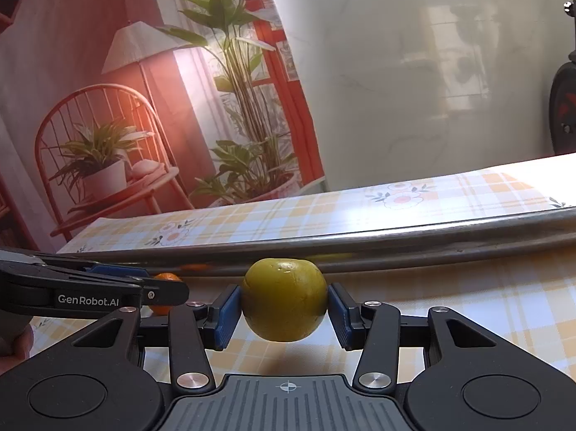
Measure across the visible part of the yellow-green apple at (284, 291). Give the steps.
True size ≈ 3.8 cm
Edge pixels: (284, 258), (284, 342)
Apparent size = 342 - 258 = 84 px
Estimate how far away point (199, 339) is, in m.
0.075
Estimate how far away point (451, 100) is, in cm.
104.1
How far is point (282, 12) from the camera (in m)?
1.040
